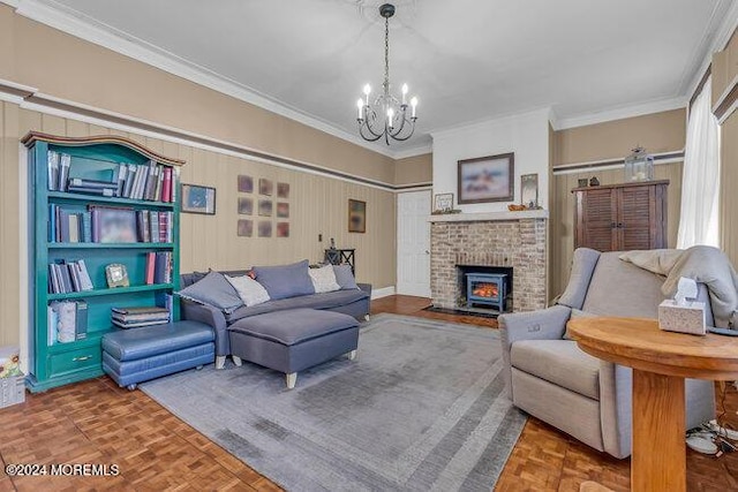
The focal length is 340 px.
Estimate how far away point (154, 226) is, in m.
3.227
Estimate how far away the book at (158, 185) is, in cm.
326.7
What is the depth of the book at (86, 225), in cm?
286.3
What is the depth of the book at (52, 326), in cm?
264.6
